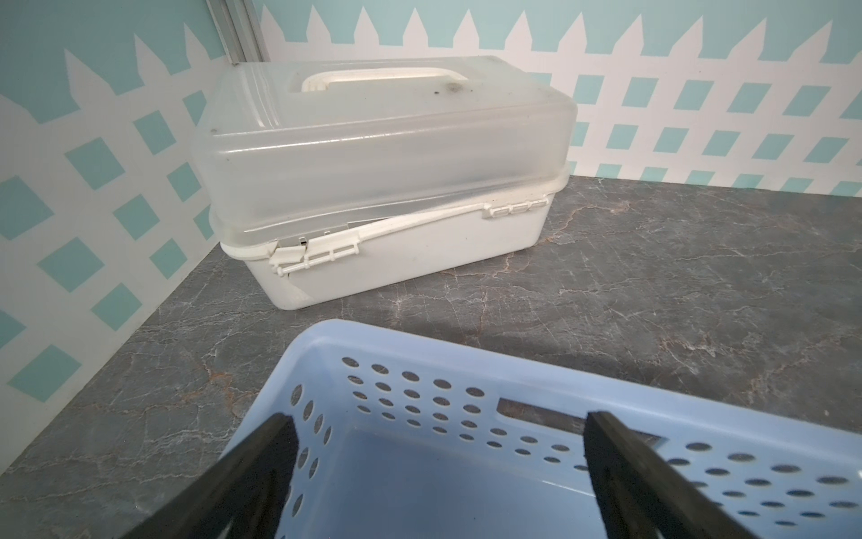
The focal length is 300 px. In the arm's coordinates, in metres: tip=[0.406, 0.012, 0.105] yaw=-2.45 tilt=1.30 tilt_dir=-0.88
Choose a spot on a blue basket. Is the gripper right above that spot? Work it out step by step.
Blue basket: at (414, 463)
Going straight down, the gripper lands at: (435, 506)
Gap right in the picture ≈ -0.012 m
Gap up in the picture ≈ 0.019 m
Picture right, in the arm's axes = (cos(yaw), sin(yaw)) = (cos(-2.45), sin(-2.45)) = (-0.770, -0.638)
Picture up, in the arm's axes = (-sin(yaw), cos(yaw)) = (0.638, -0.770)
Move = gap right × picture right + gap up × picture up = -0.012 × (-0.770, -0.638) + 0.019 × (0.638, -0.770) = (0.021, -0.007) m
Goal = tip + move = (0.406, 0.012) + (0.021, -0.007) = (0.427, 0.005) m
Length of the move = √(0.021² + (-0.007)²) = 0.022 m
Lined up (within 0.02 m)? 0.022 ≥ 0.02, so no
